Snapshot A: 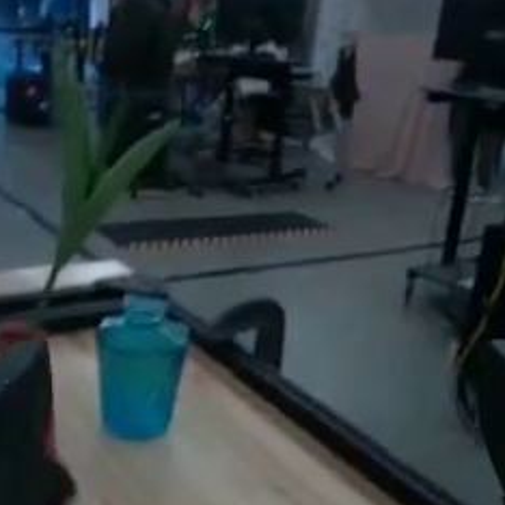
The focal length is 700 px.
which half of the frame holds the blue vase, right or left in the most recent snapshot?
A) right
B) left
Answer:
B)
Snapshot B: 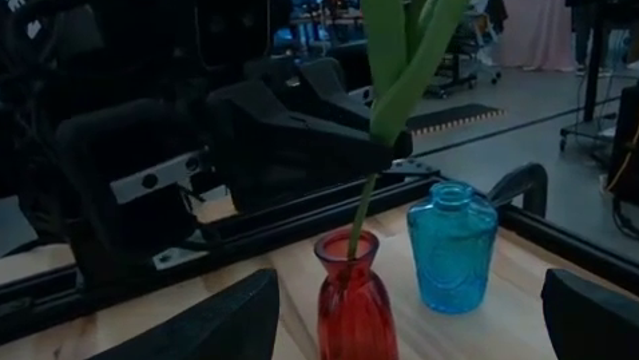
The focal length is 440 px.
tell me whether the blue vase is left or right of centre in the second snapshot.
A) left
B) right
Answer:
B)
